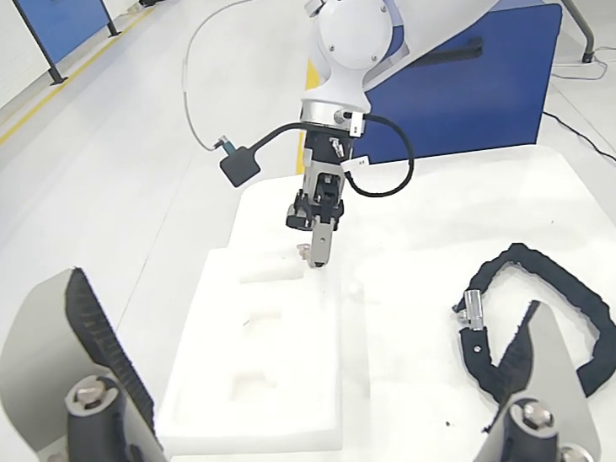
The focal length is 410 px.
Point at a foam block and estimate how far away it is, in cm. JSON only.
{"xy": [259, 373], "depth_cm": 47.0}
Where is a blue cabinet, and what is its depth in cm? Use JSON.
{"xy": [477, 77], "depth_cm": 72.2}
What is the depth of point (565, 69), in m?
2.22
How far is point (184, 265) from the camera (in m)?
1.62
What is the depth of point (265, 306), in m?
0.54
